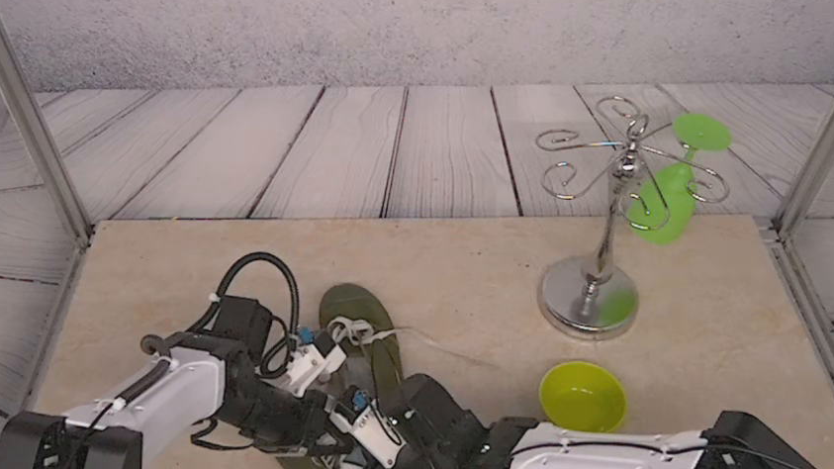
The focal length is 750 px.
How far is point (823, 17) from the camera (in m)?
0.99
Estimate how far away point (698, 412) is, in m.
1.00
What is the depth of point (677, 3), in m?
0.99
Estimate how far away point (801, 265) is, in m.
1.24
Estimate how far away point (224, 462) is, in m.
0.97
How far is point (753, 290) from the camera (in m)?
1.16
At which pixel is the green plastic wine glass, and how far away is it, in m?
(670, 211), 1.025 m
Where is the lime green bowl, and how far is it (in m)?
(587, 398), 0.987 m
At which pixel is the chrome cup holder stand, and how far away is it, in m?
(589, 299), 1.120 m
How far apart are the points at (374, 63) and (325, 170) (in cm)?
20.3
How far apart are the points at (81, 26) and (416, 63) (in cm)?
45.5
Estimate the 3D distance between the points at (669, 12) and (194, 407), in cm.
79.2
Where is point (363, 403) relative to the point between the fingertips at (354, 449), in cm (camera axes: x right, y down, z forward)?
1.4, -6.8, -8.2
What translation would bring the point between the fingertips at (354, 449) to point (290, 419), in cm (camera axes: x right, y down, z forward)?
-6.6, -5.0, -7.3
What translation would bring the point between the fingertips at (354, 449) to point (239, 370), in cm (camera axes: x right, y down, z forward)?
-10.3, -11.3, -15.8
